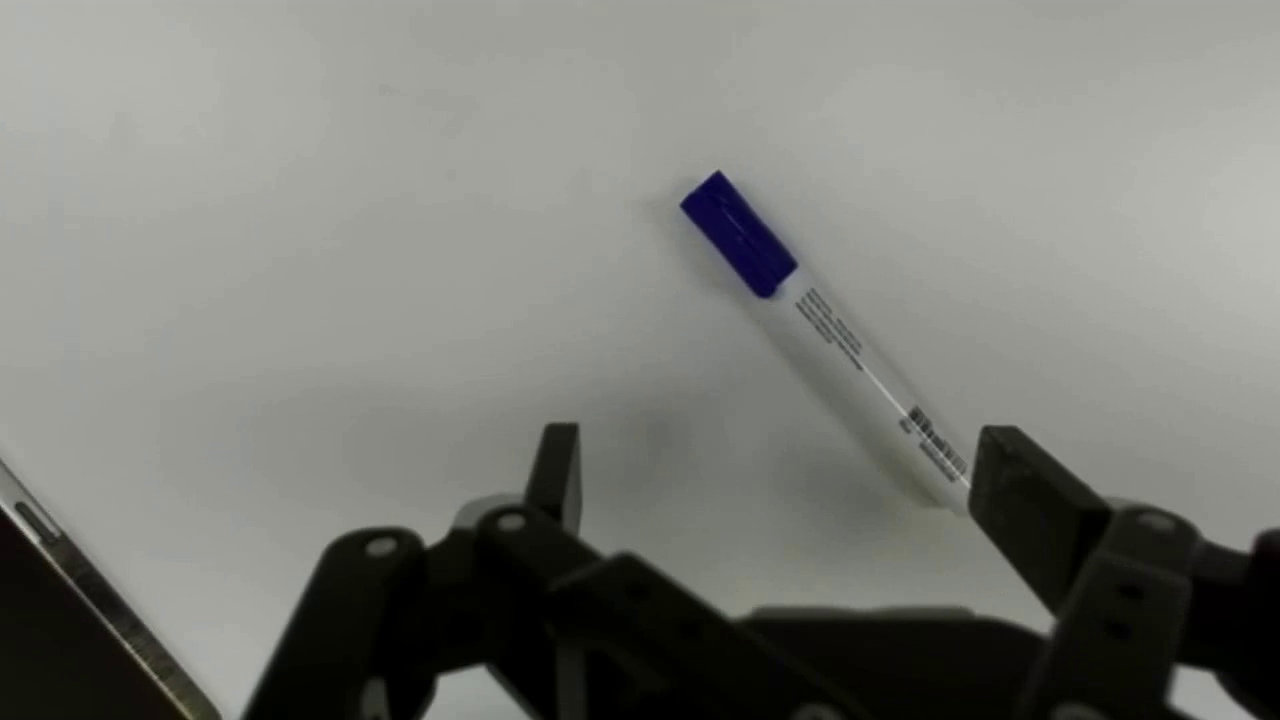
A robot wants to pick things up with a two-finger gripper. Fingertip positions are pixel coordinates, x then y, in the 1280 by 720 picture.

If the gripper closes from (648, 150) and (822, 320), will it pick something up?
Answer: Yes

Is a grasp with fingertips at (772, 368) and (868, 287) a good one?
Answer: No

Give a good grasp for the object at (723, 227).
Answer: [[691, 278], [786, 192]]

